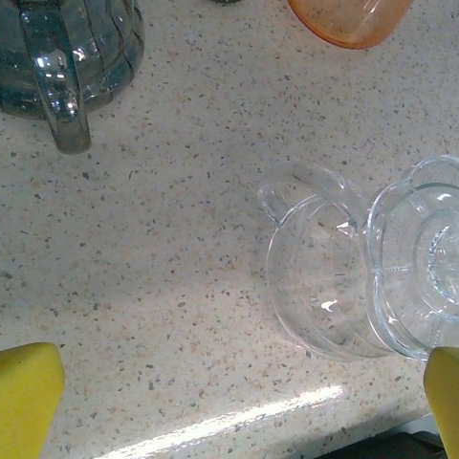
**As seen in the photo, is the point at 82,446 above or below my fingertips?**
Below.

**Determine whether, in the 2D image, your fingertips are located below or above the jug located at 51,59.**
Below.

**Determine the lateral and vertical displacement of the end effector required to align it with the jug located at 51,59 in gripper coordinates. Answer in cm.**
Left by 7.2 cm, up by 6.7 cm.

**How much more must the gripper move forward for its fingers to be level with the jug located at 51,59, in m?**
Approx. 0.082 m.

